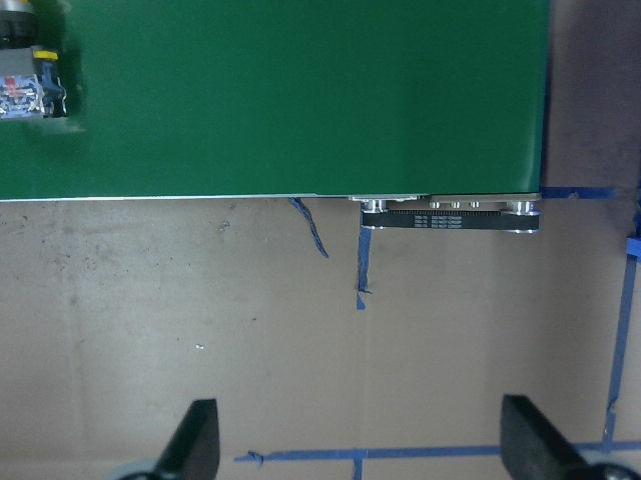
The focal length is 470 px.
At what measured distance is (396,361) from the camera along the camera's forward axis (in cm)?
41.4

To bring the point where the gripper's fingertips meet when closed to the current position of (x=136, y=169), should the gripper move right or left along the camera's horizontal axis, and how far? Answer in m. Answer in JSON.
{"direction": "left", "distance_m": 0.133}

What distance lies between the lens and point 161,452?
0.421 metres

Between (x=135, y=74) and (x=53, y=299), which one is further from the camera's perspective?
(x=53, y=299)

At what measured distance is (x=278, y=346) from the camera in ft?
1.334

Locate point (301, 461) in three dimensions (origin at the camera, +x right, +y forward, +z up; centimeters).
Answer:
(-1.9, 42.7, -20.4)

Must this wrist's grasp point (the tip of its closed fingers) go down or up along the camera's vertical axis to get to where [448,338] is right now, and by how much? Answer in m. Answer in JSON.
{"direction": "down", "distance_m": 0.030}

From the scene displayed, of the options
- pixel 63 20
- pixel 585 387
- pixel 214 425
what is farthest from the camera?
pixel 585 387

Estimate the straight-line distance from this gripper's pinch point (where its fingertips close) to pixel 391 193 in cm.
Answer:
18.2

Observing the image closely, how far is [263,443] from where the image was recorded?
42.2 centimetres

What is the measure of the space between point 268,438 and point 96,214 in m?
0.246

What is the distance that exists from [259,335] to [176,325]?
7.1cm

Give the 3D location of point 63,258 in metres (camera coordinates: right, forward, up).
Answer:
(-0.214, 0.384, -0.015)

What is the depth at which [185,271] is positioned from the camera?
0.391m

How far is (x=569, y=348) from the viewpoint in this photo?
42.1 cm

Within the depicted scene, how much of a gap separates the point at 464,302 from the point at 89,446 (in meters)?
0.357

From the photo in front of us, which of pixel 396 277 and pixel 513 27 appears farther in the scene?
pixel 396 277

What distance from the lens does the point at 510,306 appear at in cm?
41.1

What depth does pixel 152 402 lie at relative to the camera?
0.410 metres

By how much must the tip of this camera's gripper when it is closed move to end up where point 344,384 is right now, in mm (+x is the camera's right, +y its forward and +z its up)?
(7, 256, -72)

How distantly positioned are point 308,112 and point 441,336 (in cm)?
23.0

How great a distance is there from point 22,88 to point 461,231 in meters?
0.333

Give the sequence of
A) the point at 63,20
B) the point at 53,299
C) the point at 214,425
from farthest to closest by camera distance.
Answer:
the point at 53,299 → the point at 63,20 → the point at 214,425

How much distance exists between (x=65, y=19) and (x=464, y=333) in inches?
15.04

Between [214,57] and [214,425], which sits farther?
[214,57]

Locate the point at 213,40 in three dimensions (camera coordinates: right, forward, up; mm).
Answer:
(-69, 296, 127)

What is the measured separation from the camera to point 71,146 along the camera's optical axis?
301mm
